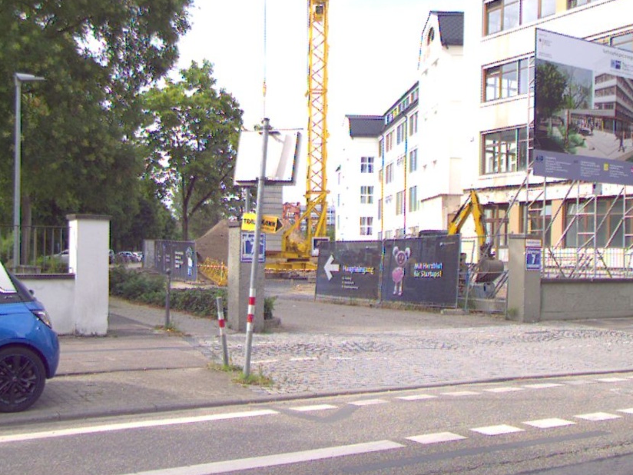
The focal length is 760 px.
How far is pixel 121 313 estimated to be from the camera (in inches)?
580

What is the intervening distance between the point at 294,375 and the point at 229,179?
254 cm

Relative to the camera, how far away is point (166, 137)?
45475 mm

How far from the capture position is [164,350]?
35.1ft

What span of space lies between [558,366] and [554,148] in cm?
957

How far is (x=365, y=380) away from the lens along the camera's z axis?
9.40 metres

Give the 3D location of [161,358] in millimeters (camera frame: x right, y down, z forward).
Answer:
(-2093, 1567, 9992)

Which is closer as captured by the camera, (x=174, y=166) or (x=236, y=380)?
(x=236, y=380)

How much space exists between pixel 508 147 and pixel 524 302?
33752mm

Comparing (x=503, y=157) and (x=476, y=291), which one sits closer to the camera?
(x=476, y=291)

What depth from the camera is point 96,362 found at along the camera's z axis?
9375mm

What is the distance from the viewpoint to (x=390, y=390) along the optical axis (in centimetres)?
868

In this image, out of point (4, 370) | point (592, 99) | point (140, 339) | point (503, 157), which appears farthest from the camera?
point (503, 157)

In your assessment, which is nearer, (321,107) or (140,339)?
(140,339)

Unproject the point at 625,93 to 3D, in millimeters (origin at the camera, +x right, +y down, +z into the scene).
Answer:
(8275, -3736, 21365)

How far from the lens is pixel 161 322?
1320 cm

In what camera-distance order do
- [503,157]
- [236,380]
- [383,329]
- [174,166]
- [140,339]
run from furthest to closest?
1. [503,157]
2. [174,166]
3. [383,329]
4. [140,339]
5. [236,380]

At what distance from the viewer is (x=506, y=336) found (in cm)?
1455

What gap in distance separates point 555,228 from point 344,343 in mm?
32002

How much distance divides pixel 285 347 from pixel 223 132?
30.7m

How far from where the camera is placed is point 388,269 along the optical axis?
2230cm

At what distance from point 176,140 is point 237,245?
99.0ft

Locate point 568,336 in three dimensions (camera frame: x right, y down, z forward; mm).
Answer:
(4805, 1835, 15047)
